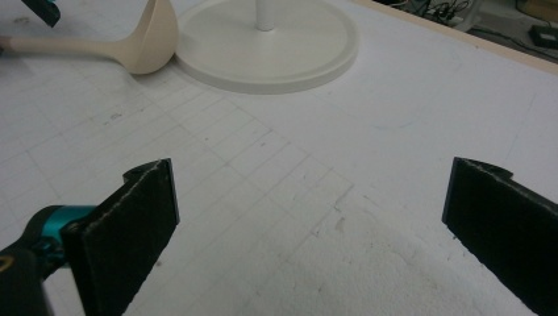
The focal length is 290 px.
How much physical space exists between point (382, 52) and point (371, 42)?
0.86 inches

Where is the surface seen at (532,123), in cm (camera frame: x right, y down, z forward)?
(21.7, -2.9, 24.2)

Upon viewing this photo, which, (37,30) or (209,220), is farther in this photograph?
(37,30)

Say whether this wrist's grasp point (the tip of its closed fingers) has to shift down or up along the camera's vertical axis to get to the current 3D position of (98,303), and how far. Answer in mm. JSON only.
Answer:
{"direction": "down", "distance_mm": 23}

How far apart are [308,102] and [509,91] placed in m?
0.195

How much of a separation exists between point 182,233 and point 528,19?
239.1 centimetres

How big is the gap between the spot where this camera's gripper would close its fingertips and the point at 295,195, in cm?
8.2

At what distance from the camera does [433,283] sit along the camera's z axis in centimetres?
15.6

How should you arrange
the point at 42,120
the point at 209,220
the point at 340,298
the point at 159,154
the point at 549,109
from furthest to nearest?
the point at 549,109
the point at 42,120
the point at 159,154
the point at 209,220
the point at 340,298

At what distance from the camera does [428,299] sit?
15.1 cm

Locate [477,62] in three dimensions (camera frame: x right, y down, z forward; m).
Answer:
(0.211, -0.101, 0.302)

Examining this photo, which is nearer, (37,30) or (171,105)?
(171,105)

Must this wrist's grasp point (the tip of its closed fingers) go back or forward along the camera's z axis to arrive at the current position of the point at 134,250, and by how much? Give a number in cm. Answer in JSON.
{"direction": "back", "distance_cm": 4.4}

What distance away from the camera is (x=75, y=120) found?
0.234 meters

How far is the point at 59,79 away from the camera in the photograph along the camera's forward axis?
270 millimetres

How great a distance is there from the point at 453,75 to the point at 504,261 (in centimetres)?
26.9

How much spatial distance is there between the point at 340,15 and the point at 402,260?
0.291 meters

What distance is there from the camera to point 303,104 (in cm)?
25.2

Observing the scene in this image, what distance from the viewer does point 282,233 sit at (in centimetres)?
17.4

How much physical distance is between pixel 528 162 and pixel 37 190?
35.1cm

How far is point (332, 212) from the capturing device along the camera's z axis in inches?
7.24

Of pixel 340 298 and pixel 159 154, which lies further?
pixel 159 154

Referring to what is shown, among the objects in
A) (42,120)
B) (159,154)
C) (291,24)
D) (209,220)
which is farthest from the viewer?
(291,24)

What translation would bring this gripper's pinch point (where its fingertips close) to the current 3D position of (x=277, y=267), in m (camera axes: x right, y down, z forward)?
(-0.010, 0.055, 0.048)

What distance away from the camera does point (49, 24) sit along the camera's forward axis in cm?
29.7

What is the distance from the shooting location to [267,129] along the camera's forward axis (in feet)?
0.758

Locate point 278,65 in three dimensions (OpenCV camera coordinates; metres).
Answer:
(0.000, -0.088, 0.272)
